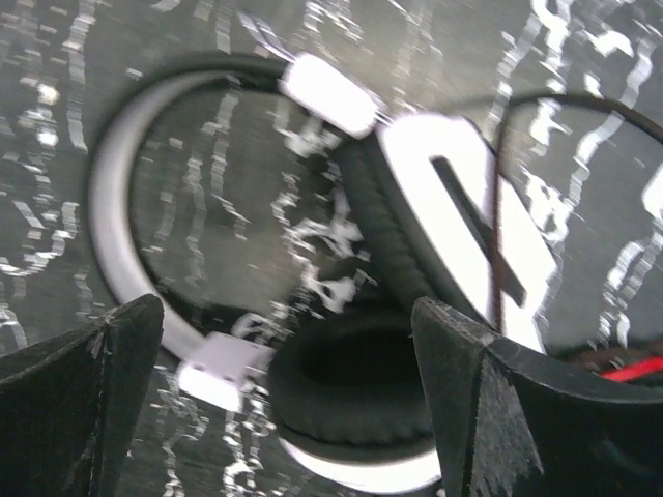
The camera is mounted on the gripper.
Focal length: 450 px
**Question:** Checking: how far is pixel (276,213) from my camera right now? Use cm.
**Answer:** Estimated at 23.9cm.

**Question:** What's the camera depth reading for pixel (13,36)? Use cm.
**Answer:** 21.5cm or so.

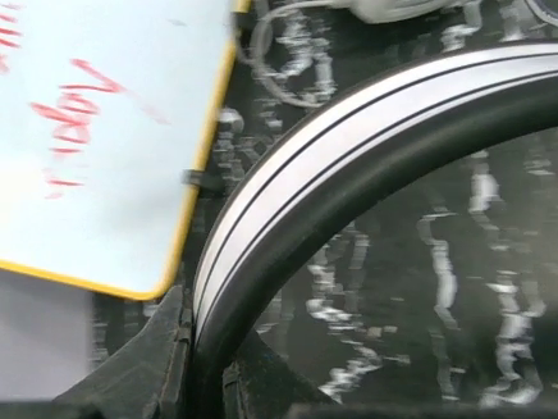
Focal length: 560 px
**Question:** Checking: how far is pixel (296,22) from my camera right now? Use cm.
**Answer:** Estimated at 51.9cm.

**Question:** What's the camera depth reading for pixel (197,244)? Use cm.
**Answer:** 50.8cm or so.

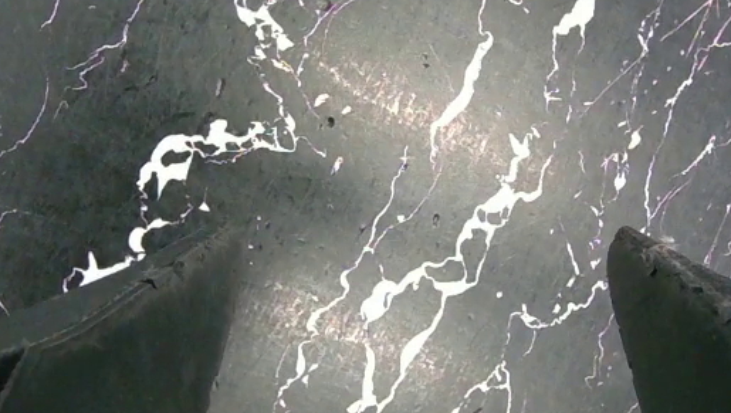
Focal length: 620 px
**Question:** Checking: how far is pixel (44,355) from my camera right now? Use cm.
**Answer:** Estimated at 8.1cm.

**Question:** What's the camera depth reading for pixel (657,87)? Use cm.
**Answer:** 28.9cm or so.

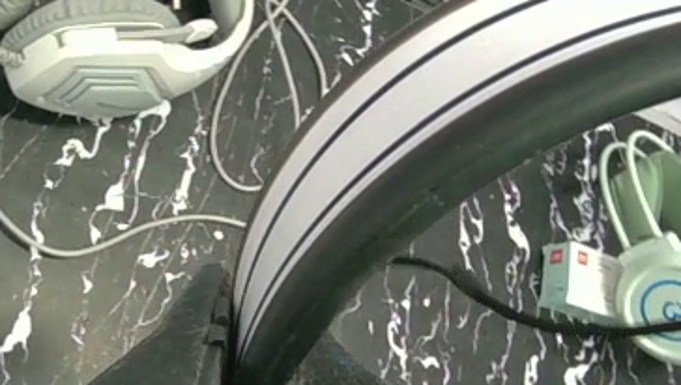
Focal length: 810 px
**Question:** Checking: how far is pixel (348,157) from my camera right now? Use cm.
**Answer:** Estimated at 9.9cm.

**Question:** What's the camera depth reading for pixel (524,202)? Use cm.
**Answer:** 75.2cm or so.

